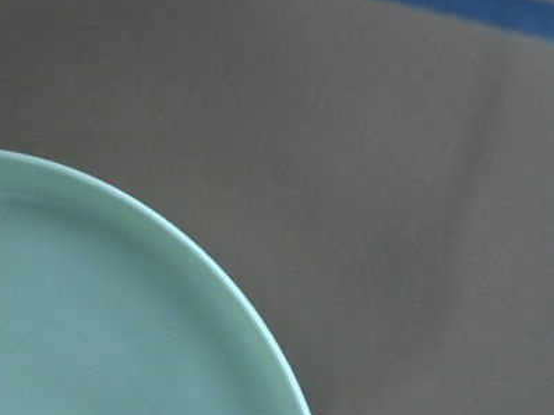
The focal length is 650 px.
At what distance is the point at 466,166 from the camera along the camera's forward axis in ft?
0.58

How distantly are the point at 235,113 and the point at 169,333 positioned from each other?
6.3 centimetres

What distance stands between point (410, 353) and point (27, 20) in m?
0.14

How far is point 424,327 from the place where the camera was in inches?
7.08

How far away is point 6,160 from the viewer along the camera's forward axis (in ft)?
0.54

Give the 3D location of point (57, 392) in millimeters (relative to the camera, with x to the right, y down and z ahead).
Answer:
(-59, 50, 177)

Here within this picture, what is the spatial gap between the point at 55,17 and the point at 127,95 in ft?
0.10

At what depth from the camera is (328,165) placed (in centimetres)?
18.0

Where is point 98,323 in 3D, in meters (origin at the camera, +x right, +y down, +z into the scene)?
(-0.048, 0.031, 0.175)

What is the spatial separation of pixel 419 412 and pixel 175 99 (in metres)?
0.11

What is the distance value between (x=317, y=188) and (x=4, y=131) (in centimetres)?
9.1

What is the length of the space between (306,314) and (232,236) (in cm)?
3.0

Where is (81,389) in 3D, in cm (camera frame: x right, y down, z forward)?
(-5.3, 4.9, 17.6)

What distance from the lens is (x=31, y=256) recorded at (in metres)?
0.17

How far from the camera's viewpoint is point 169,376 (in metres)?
0.17

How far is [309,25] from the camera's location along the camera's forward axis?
0.18 meters

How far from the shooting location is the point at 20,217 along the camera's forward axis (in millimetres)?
173

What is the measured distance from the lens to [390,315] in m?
0.18
